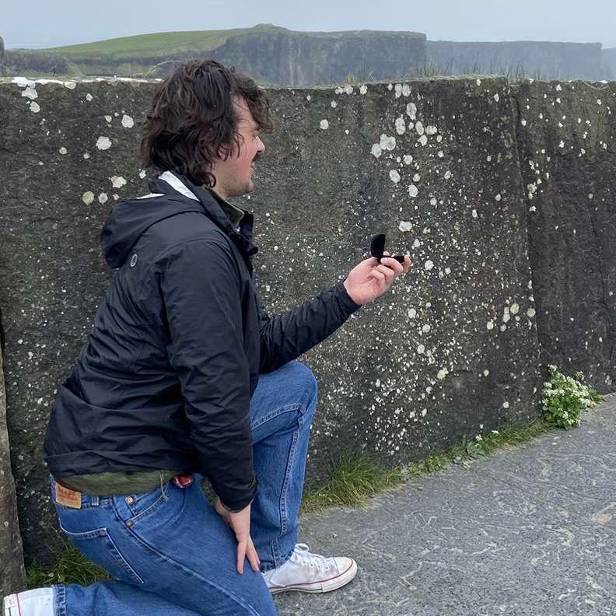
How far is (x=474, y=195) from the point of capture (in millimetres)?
3852

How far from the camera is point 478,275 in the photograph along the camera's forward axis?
3.92 metres

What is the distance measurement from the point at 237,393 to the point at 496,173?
2.06m

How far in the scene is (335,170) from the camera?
11.3 ft

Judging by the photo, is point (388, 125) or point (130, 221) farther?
point (388, 125)

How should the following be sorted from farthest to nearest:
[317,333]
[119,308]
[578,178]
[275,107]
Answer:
1. [578,178]
2. [275,107]
3. [317,333]
4. [119,308]

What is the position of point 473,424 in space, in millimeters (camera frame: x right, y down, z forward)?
(692, 483, 3985)

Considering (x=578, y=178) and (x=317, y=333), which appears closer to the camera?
(x=317, y=333)

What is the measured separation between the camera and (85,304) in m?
2.90

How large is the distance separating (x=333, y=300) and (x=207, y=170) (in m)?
0.57

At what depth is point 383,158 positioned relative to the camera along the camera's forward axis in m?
3.56

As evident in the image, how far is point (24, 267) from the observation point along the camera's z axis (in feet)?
9.12

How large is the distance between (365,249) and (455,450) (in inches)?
37.9

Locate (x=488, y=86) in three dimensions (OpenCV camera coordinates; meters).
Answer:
(0.75, -0.92, 3.84)

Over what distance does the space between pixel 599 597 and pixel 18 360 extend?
72.3 inches

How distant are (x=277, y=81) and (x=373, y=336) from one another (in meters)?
1.05

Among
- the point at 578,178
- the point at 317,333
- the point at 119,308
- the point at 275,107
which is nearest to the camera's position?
the point at 119,308

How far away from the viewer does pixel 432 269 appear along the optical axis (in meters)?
3.77

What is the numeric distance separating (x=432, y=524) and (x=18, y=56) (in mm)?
18498

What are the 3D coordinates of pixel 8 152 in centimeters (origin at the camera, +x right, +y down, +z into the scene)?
(-84, -44, 268)

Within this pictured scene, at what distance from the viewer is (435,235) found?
3761 mm

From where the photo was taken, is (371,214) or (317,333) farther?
(371,214)

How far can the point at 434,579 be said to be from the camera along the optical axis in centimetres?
297
